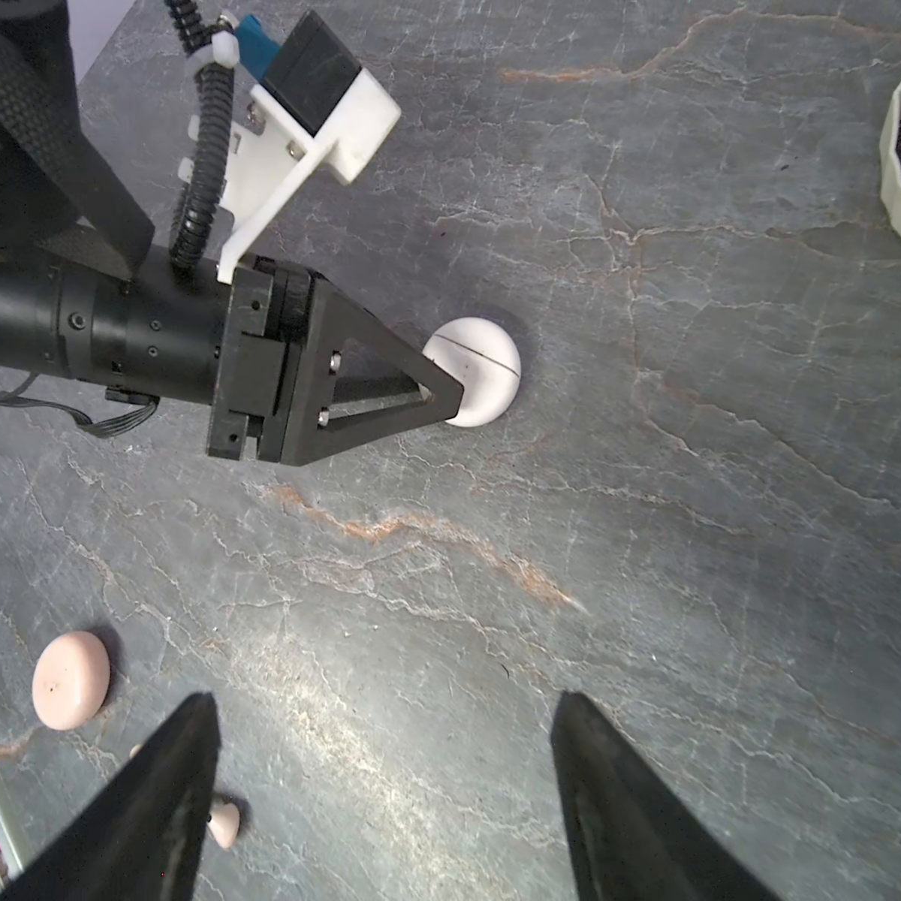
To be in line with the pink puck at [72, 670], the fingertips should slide 18 centimeters to the left.
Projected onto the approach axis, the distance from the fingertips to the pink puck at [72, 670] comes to 14 centimeters.
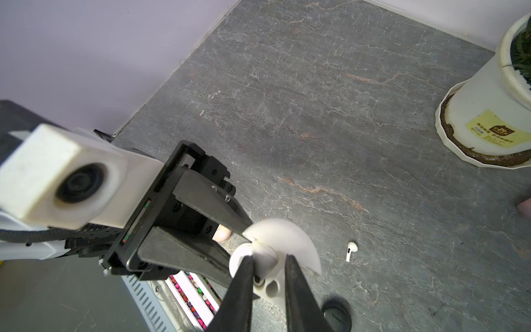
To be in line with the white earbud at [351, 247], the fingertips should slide 15 centimeters to the right.
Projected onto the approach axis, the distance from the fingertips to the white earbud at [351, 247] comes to 17 centimeters.
